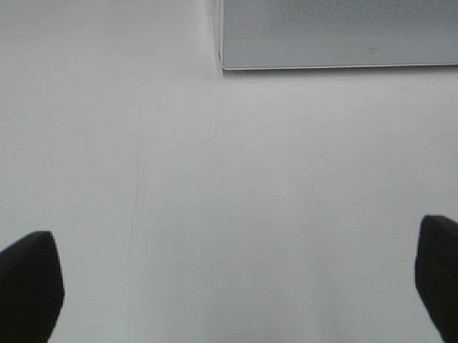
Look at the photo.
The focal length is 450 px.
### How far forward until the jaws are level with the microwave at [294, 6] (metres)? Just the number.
0.382

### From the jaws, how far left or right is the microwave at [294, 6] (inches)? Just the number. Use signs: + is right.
2.4

